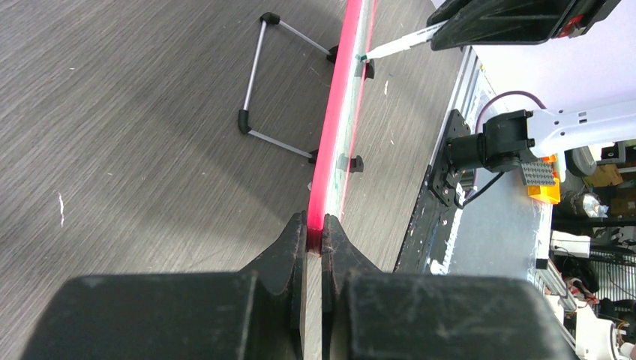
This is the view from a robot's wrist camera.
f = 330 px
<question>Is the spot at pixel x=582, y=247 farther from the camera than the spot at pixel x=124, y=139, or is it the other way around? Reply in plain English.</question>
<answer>That's the spot at pixel x=582, y=247.</answer>
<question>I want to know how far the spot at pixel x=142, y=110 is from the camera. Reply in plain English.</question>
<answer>The spot at pixel x=142, y=110 sits about 28.7cm away.</answer>
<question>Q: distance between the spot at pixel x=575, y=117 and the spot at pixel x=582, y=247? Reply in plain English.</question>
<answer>About 342.3cm, straight-line.</answer>
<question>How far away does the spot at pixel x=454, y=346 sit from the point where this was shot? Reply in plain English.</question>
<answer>Maybe 3.0cm.</answer>
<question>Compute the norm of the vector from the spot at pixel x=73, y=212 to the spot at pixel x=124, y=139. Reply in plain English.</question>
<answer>Approximately 7.0cm.</answer>
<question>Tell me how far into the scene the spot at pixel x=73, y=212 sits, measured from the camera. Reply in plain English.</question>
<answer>That's 24.7cm.</answer>
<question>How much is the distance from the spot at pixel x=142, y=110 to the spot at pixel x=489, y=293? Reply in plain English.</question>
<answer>roughly 31.7cm</answer>
